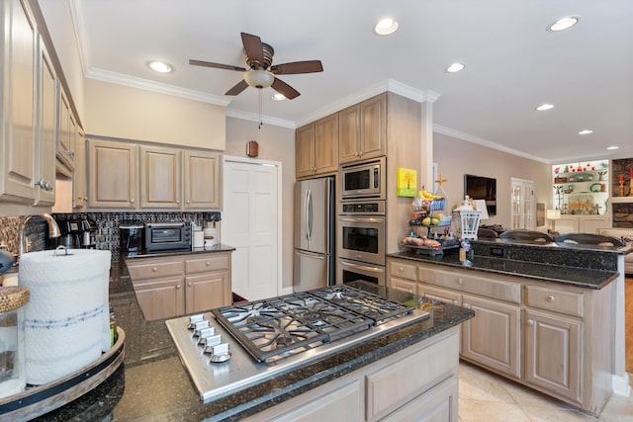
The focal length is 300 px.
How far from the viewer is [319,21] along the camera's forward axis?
2.05 meters

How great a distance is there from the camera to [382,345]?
999mm

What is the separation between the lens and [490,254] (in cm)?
286

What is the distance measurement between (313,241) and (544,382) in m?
2.62

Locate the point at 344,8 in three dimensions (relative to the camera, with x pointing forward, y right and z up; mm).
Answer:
(1920, 181, 1303)

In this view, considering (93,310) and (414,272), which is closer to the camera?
(93,310)

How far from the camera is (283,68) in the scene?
85.4 inches

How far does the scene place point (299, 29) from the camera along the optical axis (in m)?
2.14

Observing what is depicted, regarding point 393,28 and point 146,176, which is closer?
point 393,28

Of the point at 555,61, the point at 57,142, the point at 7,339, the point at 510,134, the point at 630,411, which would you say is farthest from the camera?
the point at 510,134

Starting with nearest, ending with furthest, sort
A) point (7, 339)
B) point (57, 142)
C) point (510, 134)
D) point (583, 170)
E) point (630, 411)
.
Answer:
point (7, 339), point (57, 142), point (630, 411), point (510, 134), point (583, 170)

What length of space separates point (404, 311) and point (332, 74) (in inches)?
92.7

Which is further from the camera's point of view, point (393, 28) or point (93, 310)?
point (393, 28)

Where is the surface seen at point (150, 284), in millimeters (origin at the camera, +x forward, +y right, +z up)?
(2842, -1576, -696)

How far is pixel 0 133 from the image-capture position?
2.48 feet

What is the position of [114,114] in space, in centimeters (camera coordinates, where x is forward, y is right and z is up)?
(288, -195, 93)

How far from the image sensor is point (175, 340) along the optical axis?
100 cm

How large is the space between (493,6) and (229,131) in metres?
3.02

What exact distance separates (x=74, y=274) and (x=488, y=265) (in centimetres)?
267

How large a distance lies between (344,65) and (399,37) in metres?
0.57

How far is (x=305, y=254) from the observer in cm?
415

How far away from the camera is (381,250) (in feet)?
10.2

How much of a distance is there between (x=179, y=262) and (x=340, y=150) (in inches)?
85.0
